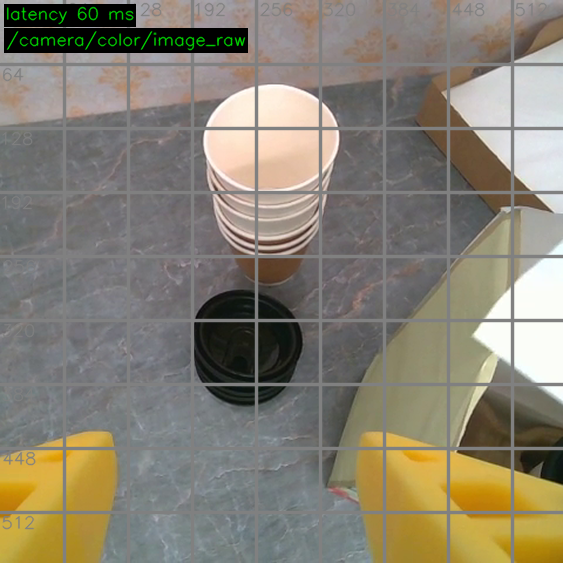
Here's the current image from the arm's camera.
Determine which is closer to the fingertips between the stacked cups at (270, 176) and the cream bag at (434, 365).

The cream bag.

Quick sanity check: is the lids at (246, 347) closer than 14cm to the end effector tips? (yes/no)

No.

